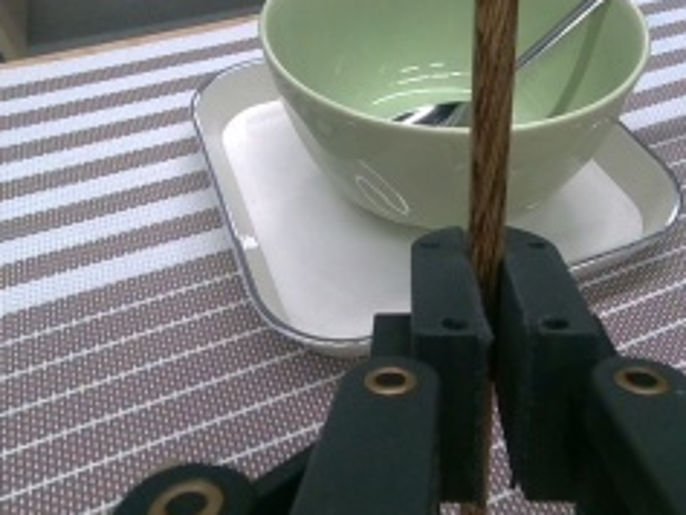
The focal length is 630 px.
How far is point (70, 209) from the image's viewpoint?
24.4 centimetres

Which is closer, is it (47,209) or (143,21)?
(47,209)

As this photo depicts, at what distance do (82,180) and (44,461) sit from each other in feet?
0.374

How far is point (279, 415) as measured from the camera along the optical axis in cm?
18.4

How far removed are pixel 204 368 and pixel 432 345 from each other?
0.434 feet

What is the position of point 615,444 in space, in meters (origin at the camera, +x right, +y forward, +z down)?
(0.028, 0.062, 0.019)

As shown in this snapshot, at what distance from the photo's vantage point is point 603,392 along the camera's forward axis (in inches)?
2.64

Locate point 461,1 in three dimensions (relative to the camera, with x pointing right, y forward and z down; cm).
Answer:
(4.6, 23.8, -10.0)

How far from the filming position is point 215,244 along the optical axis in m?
0.228

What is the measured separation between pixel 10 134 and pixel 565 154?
0.746 ft

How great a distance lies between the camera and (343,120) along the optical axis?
0.166 meters

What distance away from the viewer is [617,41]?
0.198 m

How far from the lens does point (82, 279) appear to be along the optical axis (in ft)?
0.727

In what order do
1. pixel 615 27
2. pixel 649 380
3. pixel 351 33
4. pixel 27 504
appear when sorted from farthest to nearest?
pixel 351 33 → pixel 615 27 → pixel 27 504 → pixel 649 380

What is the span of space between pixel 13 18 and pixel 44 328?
1.426 metres

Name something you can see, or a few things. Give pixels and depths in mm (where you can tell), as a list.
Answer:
- pale green ceramic bowl (380, 59): 243 mm
- white square saucer (308, 247): 221 mm
- single brown wooden chopstick (496, 73)
- metal spoon (589, 7): 205 mm

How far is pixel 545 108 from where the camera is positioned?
23.6 cm

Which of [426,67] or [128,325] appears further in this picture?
[426,67]
